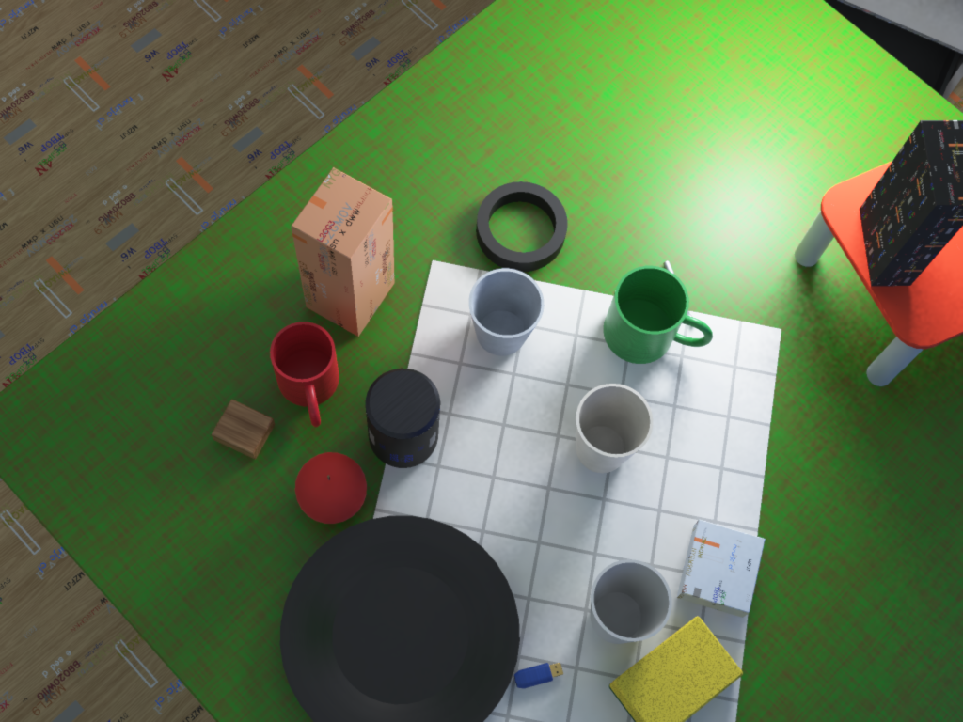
Could you tell me the width of the mug at 653,311? In m, please.
~0.09 m
Along the viewing direction, how far away is the plate? In m, please.
~1.29 m
